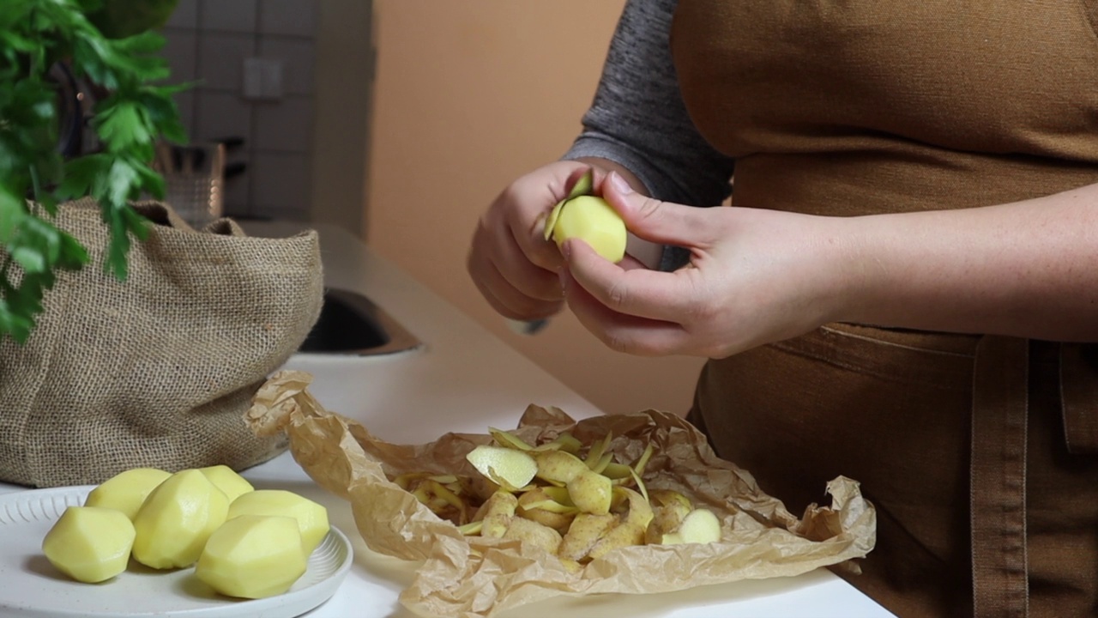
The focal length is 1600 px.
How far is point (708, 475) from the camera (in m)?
1.052
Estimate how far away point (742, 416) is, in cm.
122.8
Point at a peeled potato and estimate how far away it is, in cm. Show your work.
Pixel: (253, 556)
Opposite edges: (195, 571), (301, 546)
Apparent size = √((301 − 195)² + (571 − 546)²) = 109 px
Real size ≈ 5.7 cm
Depth = focal length × real size ÷ apparent size = 1600 × 5.7 ÷ 109 = 83.7 cm
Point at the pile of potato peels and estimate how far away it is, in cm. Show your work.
Pixel: (563, 499)
Opposite edges: (395, 477), (718, 521)
Apparent size = √((718 − 395)² + (521 − 477)²) = 326 px
Real size ≈ 19.8 cm
Depth = focal length × real size ÷ apparent size = 1600 × 19.8 ÷ 326 = 97.2 cm
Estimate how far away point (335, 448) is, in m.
0.997
